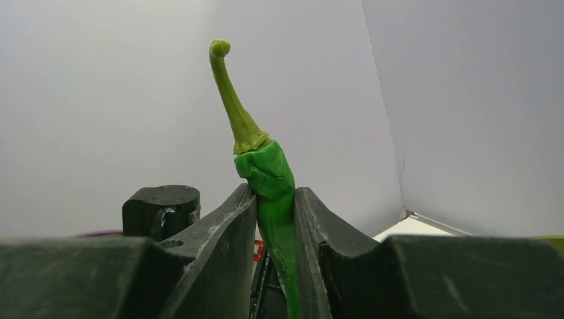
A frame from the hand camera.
How far does the camera sit from the long green pod at (269,173)? A rough figure will do. 124 mm
Could you estimate how far the point at (160,203) is from the camera? A rough figure will do. 267 mm
Tell me the distance from the camera to the point at (393,163). A rough figure will do. 865 mm
Compute the norm of the vector from the long green pod at (269,173) to the point at (393,163). A rough figure will do. 819 mm
What's the camera depth reading for the point at (526,222)? A rough figure will do. 599 mm
Given the point at (301,100) and the point at (534,30), return the one closer to the camera. The point at (534,30)
